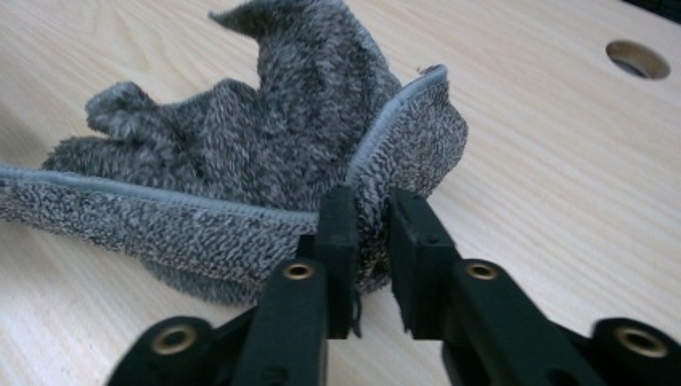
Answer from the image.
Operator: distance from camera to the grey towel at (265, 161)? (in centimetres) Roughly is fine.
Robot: 17 cm
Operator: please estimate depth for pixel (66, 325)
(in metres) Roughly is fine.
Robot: 0.14 m
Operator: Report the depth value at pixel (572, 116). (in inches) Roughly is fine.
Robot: 10 in
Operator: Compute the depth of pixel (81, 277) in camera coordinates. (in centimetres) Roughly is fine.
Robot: 16 cm
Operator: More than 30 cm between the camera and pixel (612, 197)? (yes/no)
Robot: no
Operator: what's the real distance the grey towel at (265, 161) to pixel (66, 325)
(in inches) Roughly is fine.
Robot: 4 in
